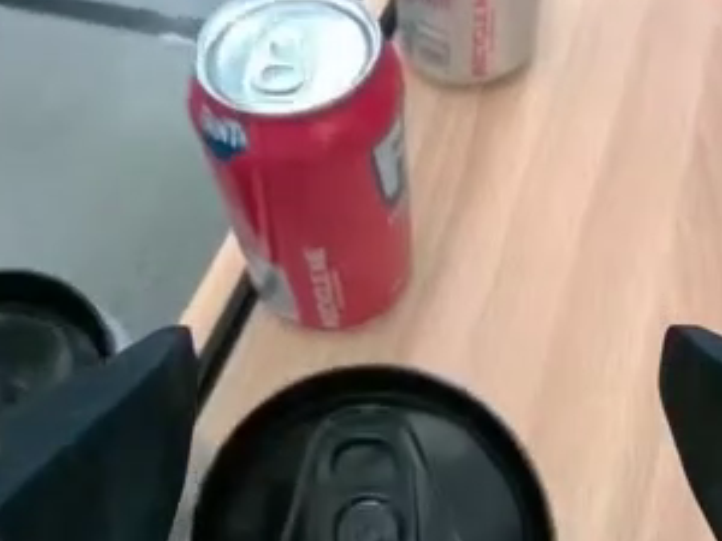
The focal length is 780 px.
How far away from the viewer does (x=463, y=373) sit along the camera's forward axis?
300 millimetres

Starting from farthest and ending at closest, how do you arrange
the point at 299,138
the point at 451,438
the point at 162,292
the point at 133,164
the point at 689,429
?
the point at 133,164 > the point at 162,292 > the point at 299,138 > the point at 451,438 > the point at 689,429

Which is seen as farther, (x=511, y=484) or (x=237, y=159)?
(x=237, y=159)

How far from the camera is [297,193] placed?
0.769 ft

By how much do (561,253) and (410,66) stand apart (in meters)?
0.131

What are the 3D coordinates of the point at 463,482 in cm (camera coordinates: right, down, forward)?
(1.5, 3.2, 12.0)

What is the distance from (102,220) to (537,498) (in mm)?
1399

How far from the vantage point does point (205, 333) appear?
13.47 inches

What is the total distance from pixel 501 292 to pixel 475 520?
0.681ft

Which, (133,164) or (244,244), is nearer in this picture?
(244,244)

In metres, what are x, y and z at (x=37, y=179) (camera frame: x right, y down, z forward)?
(-0.623, -0.176, 1.486)

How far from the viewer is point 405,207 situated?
275 millimetres

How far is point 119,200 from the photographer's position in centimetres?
143.7

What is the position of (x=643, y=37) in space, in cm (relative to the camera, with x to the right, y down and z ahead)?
(14.4, -11.9, 39.0)

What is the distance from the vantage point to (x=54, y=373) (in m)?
0.136

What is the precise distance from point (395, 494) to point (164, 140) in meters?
1.476

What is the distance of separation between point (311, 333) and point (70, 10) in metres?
1.710

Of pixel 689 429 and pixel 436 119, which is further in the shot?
pixel 436 119

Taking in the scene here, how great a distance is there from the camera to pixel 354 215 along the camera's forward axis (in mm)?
249

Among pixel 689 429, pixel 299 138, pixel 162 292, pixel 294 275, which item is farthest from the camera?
pixel 162 292

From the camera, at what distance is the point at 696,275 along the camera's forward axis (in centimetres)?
31.7

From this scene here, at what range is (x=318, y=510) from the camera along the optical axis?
0.119 m

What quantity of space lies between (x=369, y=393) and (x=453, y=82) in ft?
0.880
